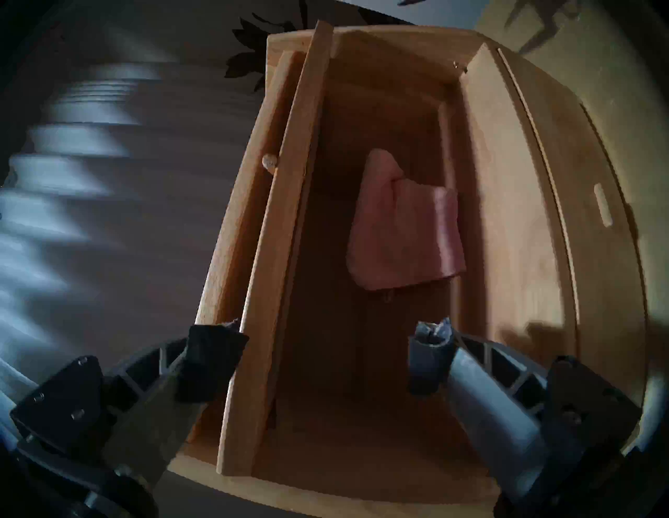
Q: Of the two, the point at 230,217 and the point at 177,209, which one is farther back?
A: Checking the point at 230,217 against the point at 177,209, the farther from the camera turns out to be the point at 177,209.
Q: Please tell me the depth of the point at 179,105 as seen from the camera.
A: Relative to the camera, the point at 179,105 sits at a depth of 123 cm.
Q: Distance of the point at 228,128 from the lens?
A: From the viewpoint of this photo, the point at 228,128 is 122 cm away.
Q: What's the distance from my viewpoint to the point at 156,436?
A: From the viewpoint of this photo, the point at 156,436 is 6 cm away.
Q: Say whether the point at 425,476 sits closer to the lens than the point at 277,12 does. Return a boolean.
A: True
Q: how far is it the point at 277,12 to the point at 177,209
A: Measured in 3D, the distance from the point at 277,12 to the point at 177,209 is 117 cm.
